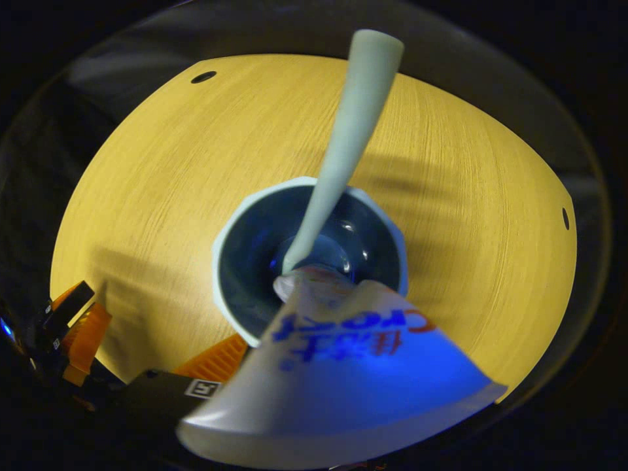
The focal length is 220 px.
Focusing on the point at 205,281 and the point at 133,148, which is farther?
the point at 133,148

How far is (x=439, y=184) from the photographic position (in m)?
0.202

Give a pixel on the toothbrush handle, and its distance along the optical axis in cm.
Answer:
(349, 131), 4.9 cm

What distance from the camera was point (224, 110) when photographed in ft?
0.722

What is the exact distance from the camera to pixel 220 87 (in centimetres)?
23.4

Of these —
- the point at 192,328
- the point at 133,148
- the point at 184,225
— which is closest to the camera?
the point at 192,328

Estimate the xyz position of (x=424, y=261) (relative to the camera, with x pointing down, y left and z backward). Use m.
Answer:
(0.028, -0.108, -0.185)

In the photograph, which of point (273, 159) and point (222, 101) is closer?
point (273, 159)

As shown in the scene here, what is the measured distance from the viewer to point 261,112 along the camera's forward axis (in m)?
0.219

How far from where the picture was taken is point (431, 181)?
0.203 m

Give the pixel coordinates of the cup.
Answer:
(241,261)

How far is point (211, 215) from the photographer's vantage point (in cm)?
18.9

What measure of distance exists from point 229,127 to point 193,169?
0.074 m

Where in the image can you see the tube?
[333, 373]

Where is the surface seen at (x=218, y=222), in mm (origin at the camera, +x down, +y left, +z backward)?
(-15, 90, -187)

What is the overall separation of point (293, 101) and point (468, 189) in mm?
253

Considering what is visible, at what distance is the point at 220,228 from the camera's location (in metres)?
0.186

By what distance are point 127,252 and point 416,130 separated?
1.303 ft

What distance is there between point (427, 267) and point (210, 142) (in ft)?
0.929

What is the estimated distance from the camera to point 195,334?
0.162m
